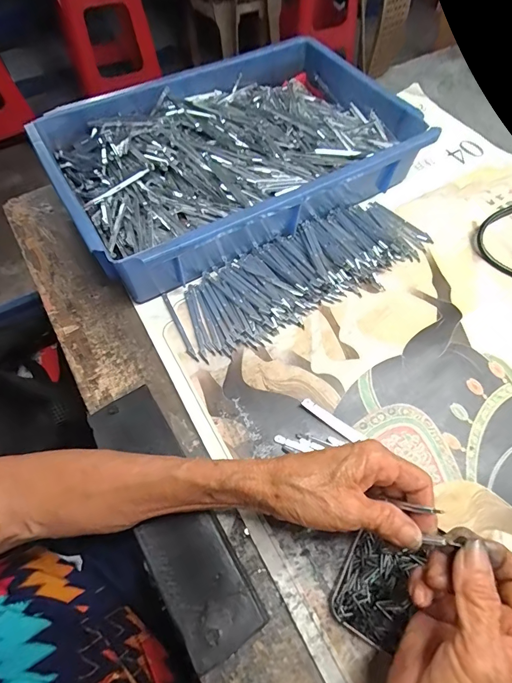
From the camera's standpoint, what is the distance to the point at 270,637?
267 millimetres

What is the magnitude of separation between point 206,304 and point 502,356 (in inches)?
12.36

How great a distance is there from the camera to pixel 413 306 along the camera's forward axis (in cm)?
41.3

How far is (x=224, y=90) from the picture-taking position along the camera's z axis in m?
0.550

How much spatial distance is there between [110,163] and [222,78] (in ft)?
0.722

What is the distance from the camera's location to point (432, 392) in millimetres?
363

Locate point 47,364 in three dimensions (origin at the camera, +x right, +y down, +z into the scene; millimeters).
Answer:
(-319, 35, 566)

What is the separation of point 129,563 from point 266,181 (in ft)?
1.502

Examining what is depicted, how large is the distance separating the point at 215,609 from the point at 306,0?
7.609 feet

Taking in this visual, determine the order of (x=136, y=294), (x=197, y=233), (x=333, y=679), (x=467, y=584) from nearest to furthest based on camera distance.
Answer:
(x=467, y=584) < (x=333, y=679) < (x=197, y=233) < (x=136, y=294)

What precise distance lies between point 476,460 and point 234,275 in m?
0.300

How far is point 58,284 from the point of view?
16.83 inches

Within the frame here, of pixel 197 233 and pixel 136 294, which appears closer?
pixel 197 233

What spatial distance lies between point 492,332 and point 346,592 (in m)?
0.294

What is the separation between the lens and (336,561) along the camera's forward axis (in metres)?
0.291

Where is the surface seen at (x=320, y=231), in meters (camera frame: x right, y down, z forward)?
(0.078, -0.132, 0.445)

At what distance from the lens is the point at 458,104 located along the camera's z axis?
630 millimetres

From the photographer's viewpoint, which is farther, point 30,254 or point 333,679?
point 30,254

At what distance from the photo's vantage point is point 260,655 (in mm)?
262

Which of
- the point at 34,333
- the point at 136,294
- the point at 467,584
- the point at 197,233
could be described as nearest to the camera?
the point at 467,584

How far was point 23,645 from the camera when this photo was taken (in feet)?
0.779

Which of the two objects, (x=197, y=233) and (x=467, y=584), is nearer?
(x=467, y=584)

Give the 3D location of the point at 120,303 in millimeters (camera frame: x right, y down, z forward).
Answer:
(-152, -42, 414)
